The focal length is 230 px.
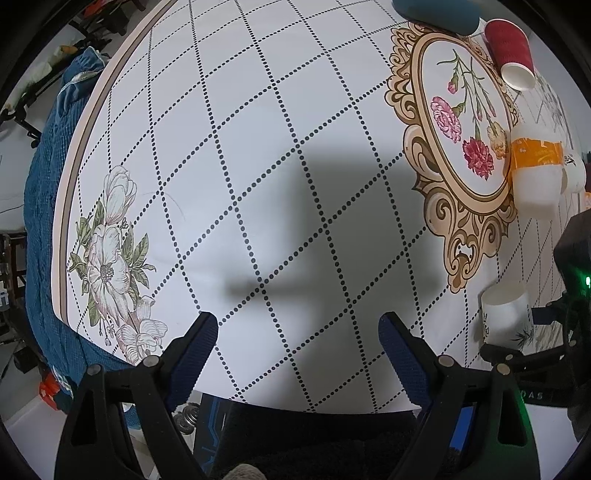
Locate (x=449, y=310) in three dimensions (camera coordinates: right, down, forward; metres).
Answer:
(0.142, 0.055, 0.170)

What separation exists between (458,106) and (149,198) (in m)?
0.310

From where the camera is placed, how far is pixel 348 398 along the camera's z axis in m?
0.175

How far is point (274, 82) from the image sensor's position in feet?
0.493

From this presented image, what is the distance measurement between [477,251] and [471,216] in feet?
0.112

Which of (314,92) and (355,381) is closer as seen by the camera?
(314,92)

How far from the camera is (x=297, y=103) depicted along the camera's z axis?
0.153 meters

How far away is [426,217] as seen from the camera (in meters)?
0.163

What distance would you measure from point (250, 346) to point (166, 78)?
264 mm

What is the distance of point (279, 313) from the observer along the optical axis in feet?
0.547

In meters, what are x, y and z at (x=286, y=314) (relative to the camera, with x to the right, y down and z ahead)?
(-0.007, 0.048, 0.167)

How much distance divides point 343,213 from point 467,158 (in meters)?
0.143

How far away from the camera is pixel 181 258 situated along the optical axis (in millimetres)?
162

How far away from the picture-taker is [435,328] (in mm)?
171

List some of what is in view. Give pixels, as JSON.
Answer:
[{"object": "small white cup", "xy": [574, 171]}]

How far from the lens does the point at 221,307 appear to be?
0.544 ft
